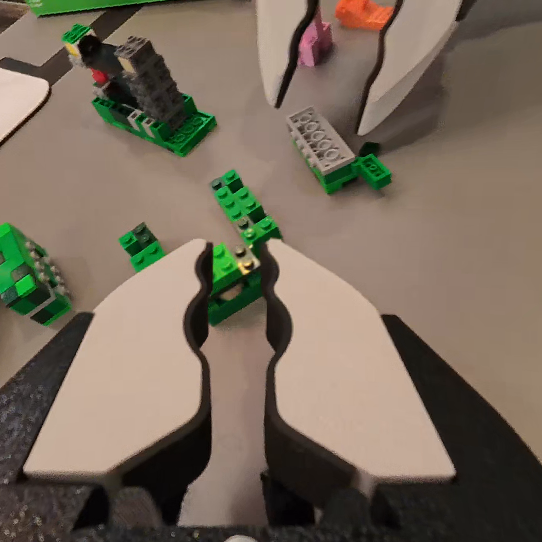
- range to the C-shaped green brick assembly near column 242, row 207: 195 mm.
- the green plate near column 193, row 134 distance to camera: 250 mm.
- the orange separator near column 363, row 14 z-depth: 268 mm.
- foreground pick, the surface at column 14, row 36 vs the surface at column 506, row 114: The surface at column 506, row 114.
- estimated 3D distance, the surface at column 119, row 525 to the C-shaped green brick assembly near column 242, row 207: 155 mm.
- d(the green plate near column 193, row 134, the orange separator near column 363, row 14): 132 mm.
- sensor-to-surface at column 128, row 62 distance: 218 mm.
